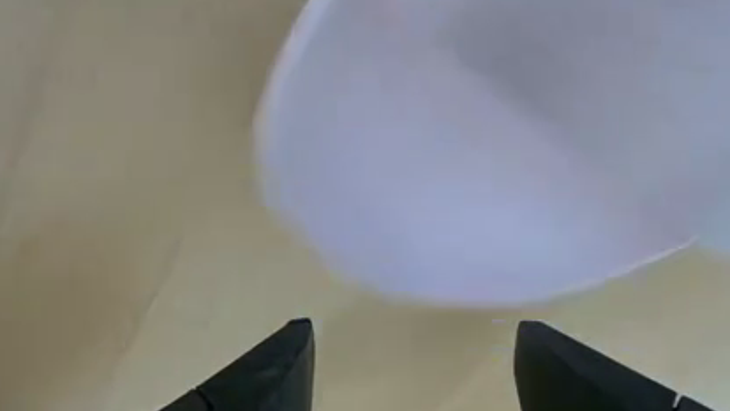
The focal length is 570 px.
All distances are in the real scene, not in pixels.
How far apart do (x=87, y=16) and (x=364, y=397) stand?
126 millimetres

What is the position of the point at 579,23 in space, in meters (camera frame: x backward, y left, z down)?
(-0.126, -0.046, -0.039)

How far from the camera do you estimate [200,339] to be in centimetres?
16.3

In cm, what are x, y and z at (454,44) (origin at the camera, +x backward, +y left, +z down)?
(-12.8, -1.9, -3.5)

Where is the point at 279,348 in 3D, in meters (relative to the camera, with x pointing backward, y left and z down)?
(-0.086, 0.013, 0.022)

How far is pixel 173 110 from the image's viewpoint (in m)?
0.13

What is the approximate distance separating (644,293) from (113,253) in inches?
5.69

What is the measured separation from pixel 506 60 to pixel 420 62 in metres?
0.02

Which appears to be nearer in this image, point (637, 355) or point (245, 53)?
point (245, 53)

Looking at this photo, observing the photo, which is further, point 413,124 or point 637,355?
point 637,355

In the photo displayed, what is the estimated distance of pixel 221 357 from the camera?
0.17 meters

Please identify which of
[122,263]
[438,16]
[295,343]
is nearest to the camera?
[295,343]

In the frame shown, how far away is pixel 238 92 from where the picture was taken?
132 mm

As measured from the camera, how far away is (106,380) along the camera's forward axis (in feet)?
0.56

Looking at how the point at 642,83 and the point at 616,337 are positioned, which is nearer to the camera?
the point at 642,83

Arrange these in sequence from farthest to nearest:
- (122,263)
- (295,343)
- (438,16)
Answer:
(122,263) → (438,16) → (295,343)

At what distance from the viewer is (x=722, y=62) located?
12.9 centimetres

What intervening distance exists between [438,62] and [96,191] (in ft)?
0.29

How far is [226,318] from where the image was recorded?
16.0 centimetres

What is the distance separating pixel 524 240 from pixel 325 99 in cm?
6.3

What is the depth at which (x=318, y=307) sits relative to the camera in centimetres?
15.8

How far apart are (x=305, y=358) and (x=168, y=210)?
0.07 m

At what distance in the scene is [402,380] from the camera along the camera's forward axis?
6.69 inches
